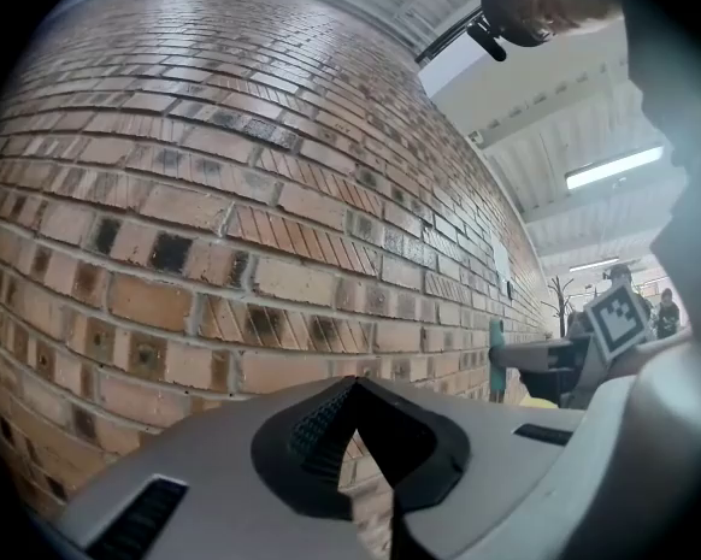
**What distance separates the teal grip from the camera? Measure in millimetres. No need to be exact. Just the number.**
186

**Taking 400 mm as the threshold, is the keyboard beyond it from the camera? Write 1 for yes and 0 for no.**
Not in this picture

